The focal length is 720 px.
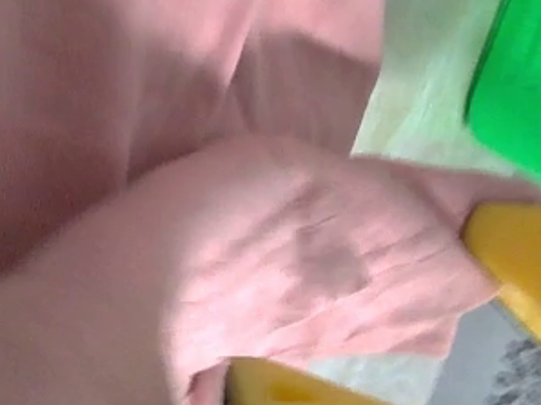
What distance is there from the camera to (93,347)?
8.4 cm

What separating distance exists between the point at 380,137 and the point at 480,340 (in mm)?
467

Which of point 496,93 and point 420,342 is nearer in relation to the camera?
point 420,342

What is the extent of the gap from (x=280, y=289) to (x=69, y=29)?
0.270 ft

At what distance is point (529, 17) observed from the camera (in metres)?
0.395

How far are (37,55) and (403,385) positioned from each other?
508 mm

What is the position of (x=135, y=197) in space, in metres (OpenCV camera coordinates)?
(-0.025, -0.001, 0.131)

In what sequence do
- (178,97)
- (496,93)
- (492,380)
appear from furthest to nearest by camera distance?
(492,380), (496,93), (178,97)

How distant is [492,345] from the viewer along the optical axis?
2.419ft

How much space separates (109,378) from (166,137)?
0.079m

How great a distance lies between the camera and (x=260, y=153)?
0.162 m

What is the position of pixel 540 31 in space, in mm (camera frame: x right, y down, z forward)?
(139, -90, 390)

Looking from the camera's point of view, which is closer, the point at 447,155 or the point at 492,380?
the point at 447,155

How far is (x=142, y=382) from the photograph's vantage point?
0.270 ft

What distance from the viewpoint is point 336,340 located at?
21.2cm

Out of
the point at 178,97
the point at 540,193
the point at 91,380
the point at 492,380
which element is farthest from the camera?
the point at 492,380

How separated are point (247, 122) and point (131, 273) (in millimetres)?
105

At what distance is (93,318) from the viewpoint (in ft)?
0.292

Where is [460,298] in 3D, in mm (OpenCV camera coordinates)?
(57, 29, 236)

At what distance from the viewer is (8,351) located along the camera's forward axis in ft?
0.259

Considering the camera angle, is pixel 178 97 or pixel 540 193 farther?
pixel 540 193

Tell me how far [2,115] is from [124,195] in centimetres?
2.9

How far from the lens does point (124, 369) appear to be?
8.3 centimetres
